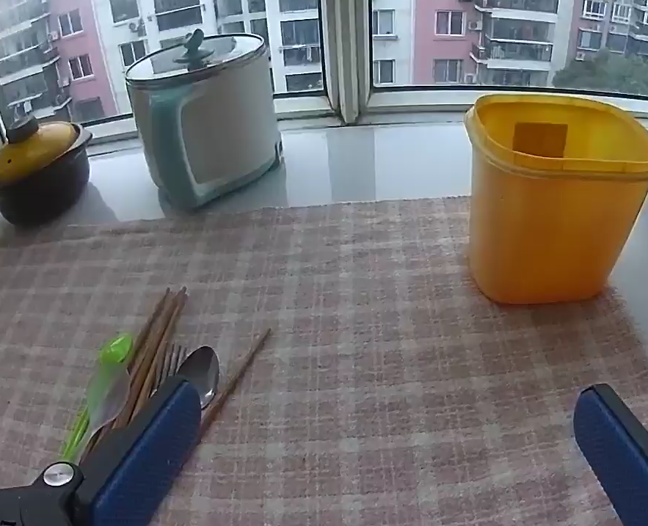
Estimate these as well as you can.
(1) Which is closer: pixel 610,323, pixel 299,254?
Solution: pixel 610,323
(2) Which of these two is further from the camera: pixel 81,505, pixel 83,260?
Solution: pixel 83,260
(3) Hey, which is nearer the camera, pixel 457,45 or pixel 641,469?
Solution: pixel 641,469
(4) From the camera, how far is pixel 601,448? Roughly is fine. Write numbers in words.
Solution: eighty-four millimetres
